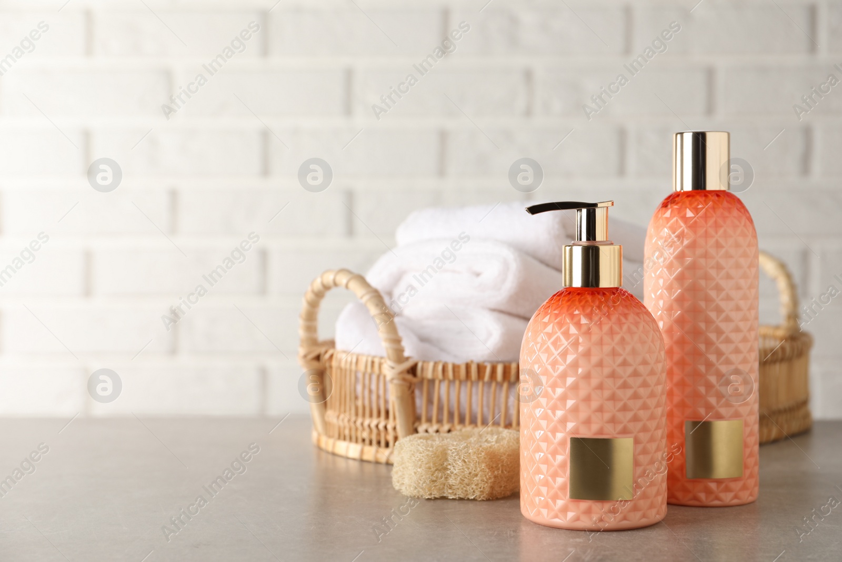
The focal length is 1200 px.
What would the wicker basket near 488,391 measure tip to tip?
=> 13.7 in
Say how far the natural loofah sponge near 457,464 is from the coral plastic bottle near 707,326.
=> 6.8 in
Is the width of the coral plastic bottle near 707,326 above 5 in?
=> no
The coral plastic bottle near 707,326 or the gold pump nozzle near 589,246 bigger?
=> the coral plastic bottle
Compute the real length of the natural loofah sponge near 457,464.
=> 3.0 in
